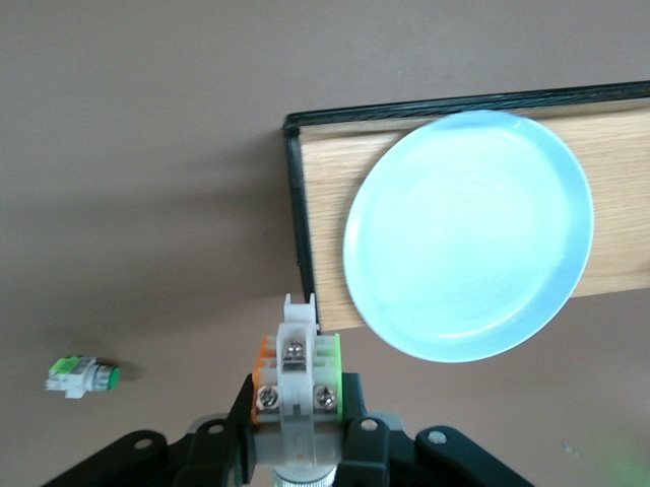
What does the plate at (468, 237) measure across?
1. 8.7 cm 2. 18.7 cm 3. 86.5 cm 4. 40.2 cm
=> 2
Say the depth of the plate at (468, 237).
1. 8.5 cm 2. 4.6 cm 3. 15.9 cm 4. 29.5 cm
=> 4
